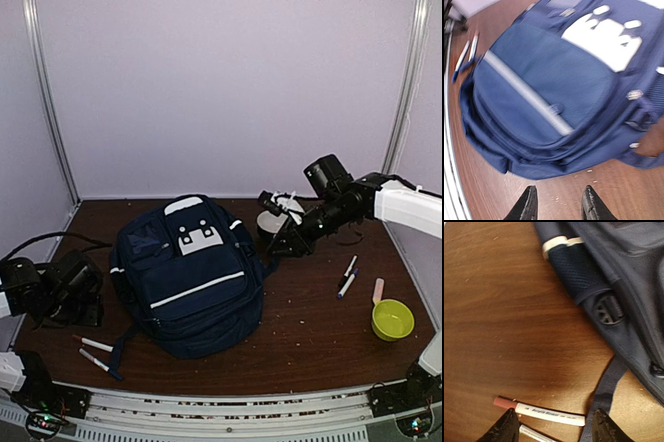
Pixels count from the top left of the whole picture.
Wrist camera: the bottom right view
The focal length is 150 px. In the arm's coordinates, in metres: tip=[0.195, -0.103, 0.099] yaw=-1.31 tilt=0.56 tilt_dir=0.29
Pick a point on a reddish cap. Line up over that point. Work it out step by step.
Reddish cap: pixel (505, 402)
Spot straight below the gripper: (556, 389)
Gap right in the picture ≈ -0.068 m
Gap up in the picture ≈ -0.021 m
Picture right, in the arm's axes = (cos(yaw), sin(yaw)) = (cos(-1.31), sin(-1.31)) = (0.258, -0.966)
Picture up, in the arm's axes = (-sin(yaw), cos(yaw)) = (0.966, 0.258)
Move = gap right × picture right + gap up × picture up = -0.068 × (0.258, -0.966) + (-0.021) × (0.966, 0.258) = (-0.038, 0.060) m
New position = tip + move = (0.195, -0.103) + (-0.038, 0.060) = (0.157, -0.043) m
Distance to move = √((-0.038)² + 0.060²) = 0.071 m
Already lined up (within 0.02 m)? 0.071 ≥ 0.02, so no
